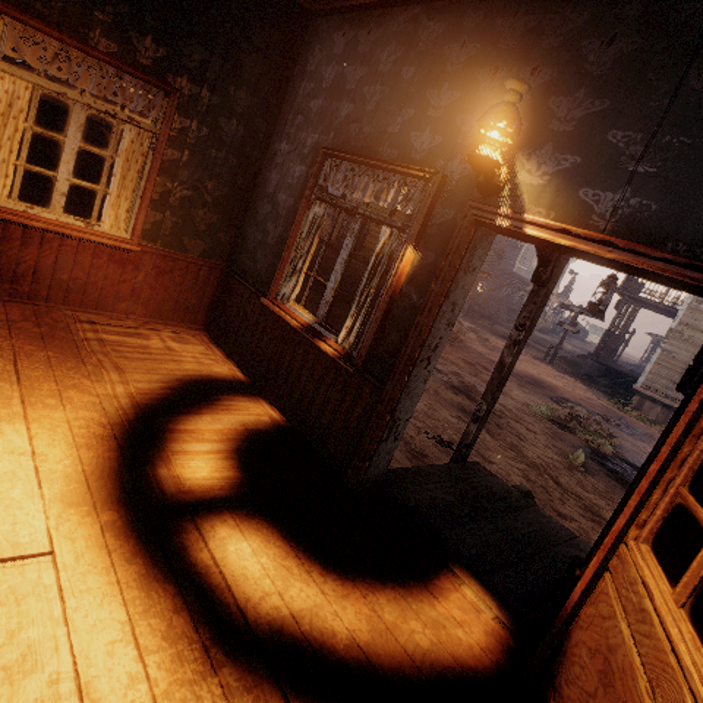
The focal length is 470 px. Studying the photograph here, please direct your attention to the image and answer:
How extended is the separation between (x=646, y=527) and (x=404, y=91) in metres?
3.49

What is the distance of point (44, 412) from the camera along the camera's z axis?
3061mm

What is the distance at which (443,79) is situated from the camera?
3570mm

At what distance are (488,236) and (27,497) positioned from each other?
10.5 feet

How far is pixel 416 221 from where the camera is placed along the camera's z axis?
3.51m

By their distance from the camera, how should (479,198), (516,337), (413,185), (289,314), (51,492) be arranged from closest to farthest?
1. (51,492)
2. (479,198)
3. (413,185)
4. (289,314)
5. (516,337)

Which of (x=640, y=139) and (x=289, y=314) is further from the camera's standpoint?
(x=289, y=314)

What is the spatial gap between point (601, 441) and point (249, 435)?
447 inches

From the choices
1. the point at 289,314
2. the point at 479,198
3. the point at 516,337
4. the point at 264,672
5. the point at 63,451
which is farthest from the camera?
the point at 516,337

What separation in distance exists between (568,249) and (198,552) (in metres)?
2.65

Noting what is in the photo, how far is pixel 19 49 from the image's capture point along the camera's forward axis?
356 centimetres

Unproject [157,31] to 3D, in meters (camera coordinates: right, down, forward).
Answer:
(-1.81, -2.97, 4.12)

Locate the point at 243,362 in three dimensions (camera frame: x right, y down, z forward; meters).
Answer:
(-1.20, 0.11, 5.09)

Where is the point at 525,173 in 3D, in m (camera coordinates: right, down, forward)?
(1.11, -1.15, 3.03)

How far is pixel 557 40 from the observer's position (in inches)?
116

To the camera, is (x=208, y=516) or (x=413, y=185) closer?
(x=208, y=516)

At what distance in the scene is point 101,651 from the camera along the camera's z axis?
1868 mm

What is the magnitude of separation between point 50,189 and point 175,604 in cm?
1875

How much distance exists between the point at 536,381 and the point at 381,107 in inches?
643

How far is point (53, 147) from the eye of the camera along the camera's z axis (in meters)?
21.5

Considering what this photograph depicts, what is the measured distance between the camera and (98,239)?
4.49 meters

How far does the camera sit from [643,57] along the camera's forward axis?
2.60m

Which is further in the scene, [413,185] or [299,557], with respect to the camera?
[413,185]
